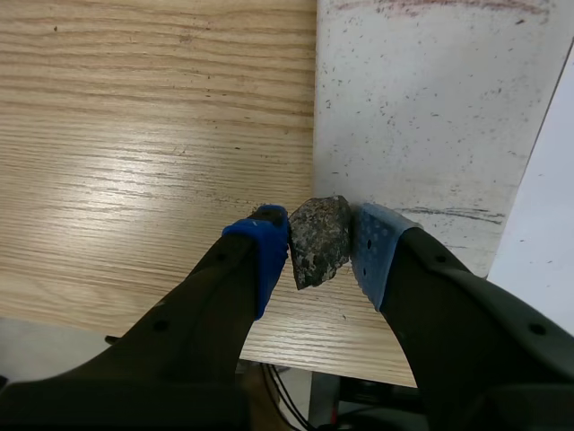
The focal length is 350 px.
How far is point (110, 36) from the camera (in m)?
0.112
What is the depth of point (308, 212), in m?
0.126
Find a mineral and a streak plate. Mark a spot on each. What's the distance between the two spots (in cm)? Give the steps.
Mineral: at (315, 236), depth ≈ 12.5 cm
Streak plate: at (421, 107), depth ≈ 9.4 cm
Gap across the image ≈ 4.4 cm
Depth gap = 12.5 − 9.4 = 3.1 cm
Distance = √(gap across the image² + depth gap²) = √(4.4² + 3.1²) = 5.4 cm
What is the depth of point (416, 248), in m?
0.103
